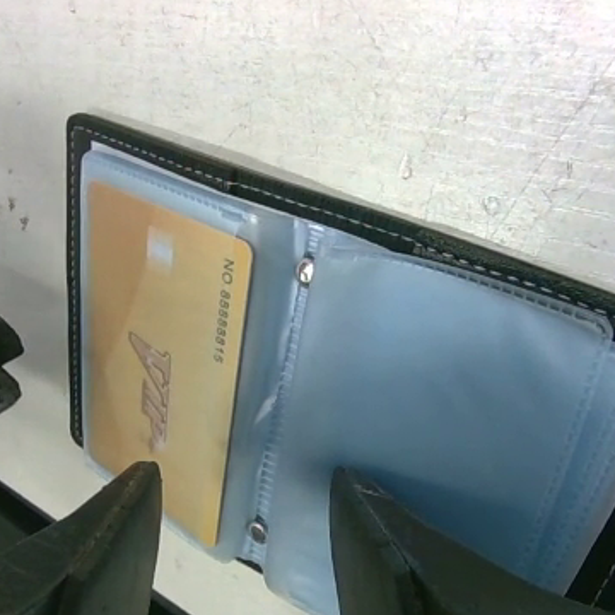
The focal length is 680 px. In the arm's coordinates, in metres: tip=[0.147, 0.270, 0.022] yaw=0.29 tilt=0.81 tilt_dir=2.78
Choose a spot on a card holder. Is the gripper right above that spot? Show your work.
Card holder: pixel (544, 414)
Spot straight below the gripper: (280, 457)
Gap right in the image ≈ 0.056 m
Gap up in the image ≈ 0.028 m
Image right, in the arm's axes = (cos(yaw), sin(yaw)) = (cos(0.29), sin(0.29)) = (0.958, 0.286)
Image up, in the arm's axes = (-sin(yaw), cos(yaw)) = (-0.286, 0.958)
Move = gap right × image right + gap up × image up = 0.056 × (0.958, 0.286) + 0.028 × (-0.286, 0.958) = (0.046, 0.043) m
New position = tip + move = (0.147, 0.270) + (0.046, 0.043) = (0.193, 0.313) m
Length of the move = √(0.046² + 0.043²) = 0.063 m
Lined up (within 0.02 m)? 0.063 ≥ 0.02, so no
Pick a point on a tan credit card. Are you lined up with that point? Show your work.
Tan credit card: pixel (168, 277)
Spot straight below the gripper: (280, 457)
Gap right in the image ≈ -0.030 m
Gap up in the image ≈ 0.038 m
Image right, in the arm's axes = (cos(yaw), sin(yaw)) = (cos(0.29), sin(0.29)) = (0.958, 0.286)
Image up, in the arm's axes = (-sin(yaw), cos(yaw)) = (-0.286, 0.958)
Move = gap right × image right + gap up × image up = -0.030 × (0.958, 0.286) + 0.038 × (-0.286, 0.958) = (-0.040, 0.028) m
New position = tip + move = (0.147, 0.270) + (-0.040, 0.028) = (0.107, 0.298) m
Length of the move = √((-0.040)² + 0.028²) = 0.049 m
Lined up (within 0.02 m)? 0.049 ≥ 0.02, so no
